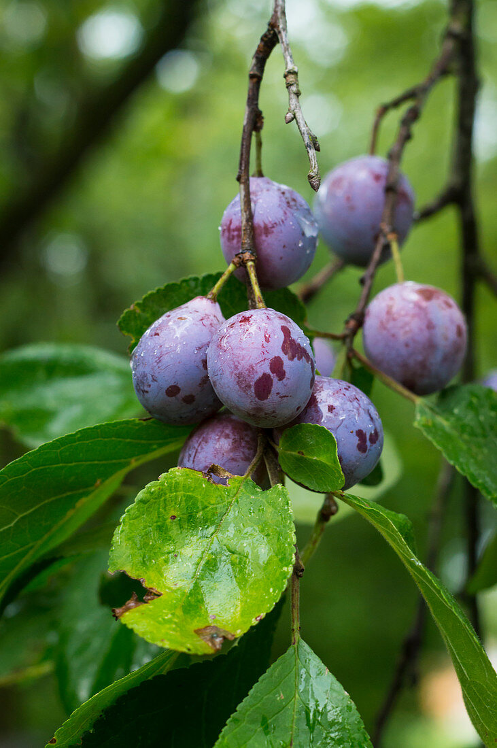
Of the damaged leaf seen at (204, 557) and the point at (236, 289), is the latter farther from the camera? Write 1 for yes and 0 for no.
1
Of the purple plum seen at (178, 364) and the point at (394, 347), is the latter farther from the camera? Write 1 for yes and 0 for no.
1
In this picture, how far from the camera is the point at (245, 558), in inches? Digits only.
10.3
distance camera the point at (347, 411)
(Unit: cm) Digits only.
29.0
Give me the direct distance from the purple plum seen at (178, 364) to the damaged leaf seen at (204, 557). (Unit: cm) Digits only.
6.5
